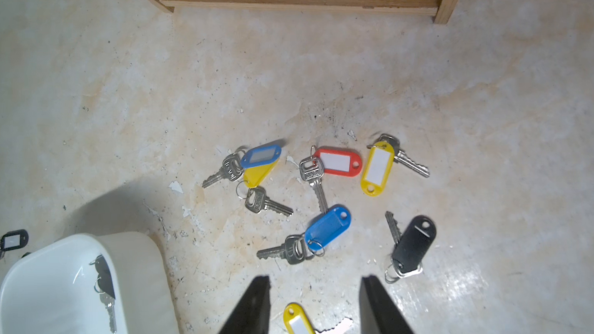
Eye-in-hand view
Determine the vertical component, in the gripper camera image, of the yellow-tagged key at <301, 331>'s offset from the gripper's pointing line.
down: 6.7 in
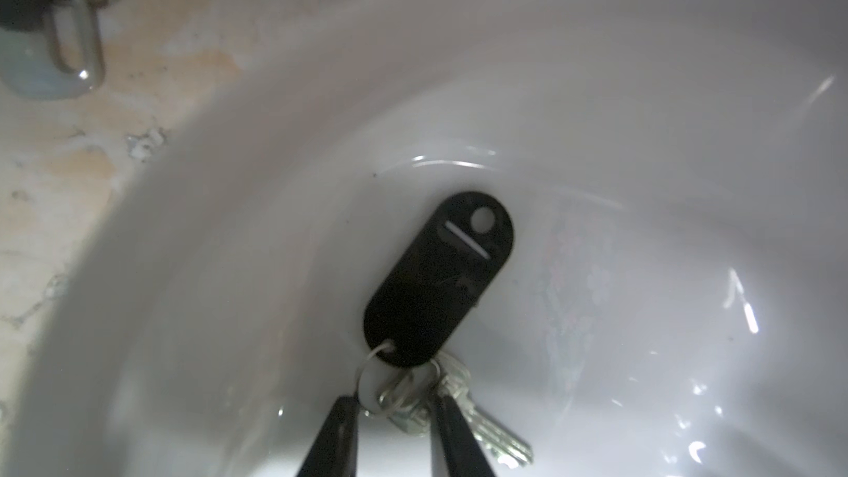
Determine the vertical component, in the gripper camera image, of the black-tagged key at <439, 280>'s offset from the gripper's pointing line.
up: 1.3 in
